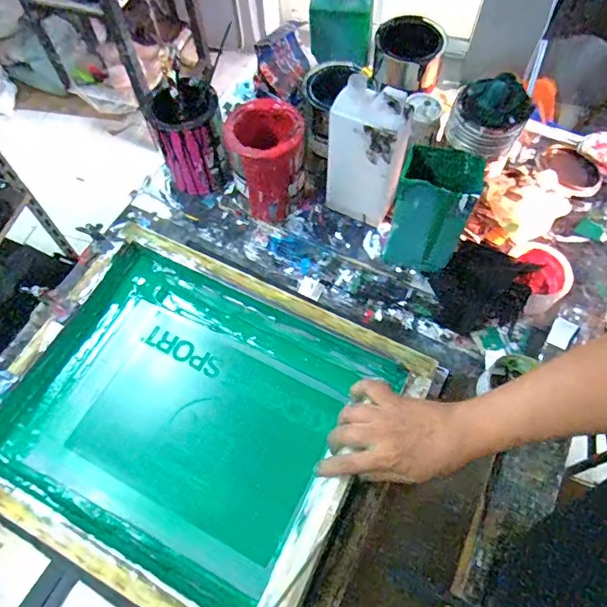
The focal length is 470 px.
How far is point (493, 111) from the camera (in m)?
0.64
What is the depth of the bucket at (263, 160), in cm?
70.6
